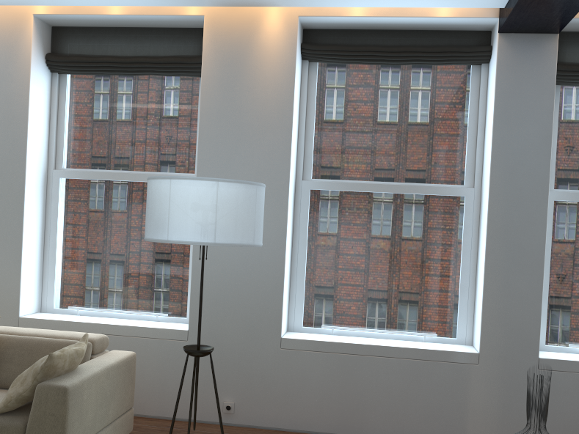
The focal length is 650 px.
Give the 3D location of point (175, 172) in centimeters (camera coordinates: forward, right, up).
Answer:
(521, -91, 35)

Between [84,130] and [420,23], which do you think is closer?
[420,23]

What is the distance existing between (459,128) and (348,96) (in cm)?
87

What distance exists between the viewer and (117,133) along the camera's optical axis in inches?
208

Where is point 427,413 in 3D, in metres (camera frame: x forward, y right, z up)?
(4.55, 0.97, -1.39)

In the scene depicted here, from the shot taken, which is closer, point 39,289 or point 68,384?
point 68,384

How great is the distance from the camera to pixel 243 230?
11.9 ft

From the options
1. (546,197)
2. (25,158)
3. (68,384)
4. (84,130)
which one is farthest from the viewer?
(84,130)

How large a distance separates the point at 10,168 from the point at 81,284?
1.06 metres

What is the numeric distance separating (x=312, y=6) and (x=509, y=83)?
145 centimetres

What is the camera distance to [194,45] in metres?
5.12

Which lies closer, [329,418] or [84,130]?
[329,418]

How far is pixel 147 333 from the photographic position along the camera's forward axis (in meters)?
4.83

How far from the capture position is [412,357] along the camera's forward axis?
4568 millimetres

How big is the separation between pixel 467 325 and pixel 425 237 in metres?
0.72

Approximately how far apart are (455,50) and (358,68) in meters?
0.73

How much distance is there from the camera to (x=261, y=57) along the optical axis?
476 centimetres

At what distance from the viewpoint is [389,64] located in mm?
4932

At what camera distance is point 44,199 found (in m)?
5.28

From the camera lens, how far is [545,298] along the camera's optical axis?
477 cm

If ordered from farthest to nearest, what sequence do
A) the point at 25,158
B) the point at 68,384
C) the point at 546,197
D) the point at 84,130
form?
1. the point at 84,130
2. the point at 25,158
3. the point at 546,197
4. the point at 68,384

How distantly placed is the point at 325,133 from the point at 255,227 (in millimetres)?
1585

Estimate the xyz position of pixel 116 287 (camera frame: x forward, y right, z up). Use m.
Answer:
(5.22, -1.40, -0.57)
